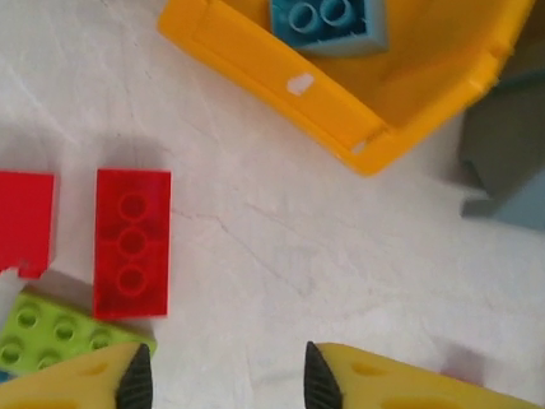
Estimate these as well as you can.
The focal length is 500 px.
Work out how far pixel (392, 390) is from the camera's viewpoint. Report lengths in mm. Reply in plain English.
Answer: Measured from the camera, pixel (392, 390) is 72 millimetres away.
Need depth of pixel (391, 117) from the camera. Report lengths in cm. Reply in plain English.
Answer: The z-distance from the camera to pixel (391, 117) is 23.1 centimetres.
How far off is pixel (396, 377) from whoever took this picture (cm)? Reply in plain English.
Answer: In camera coordinates, pixel (396, 377) has a depth of 7.7 centimetres.
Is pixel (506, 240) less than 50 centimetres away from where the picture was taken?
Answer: yep
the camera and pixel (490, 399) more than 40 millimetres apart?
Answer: yep
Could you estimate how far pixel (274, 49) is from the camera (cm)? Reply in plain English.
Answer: From where the picture was taken, pixel (274, 49) is about 20.3 centimetres away.
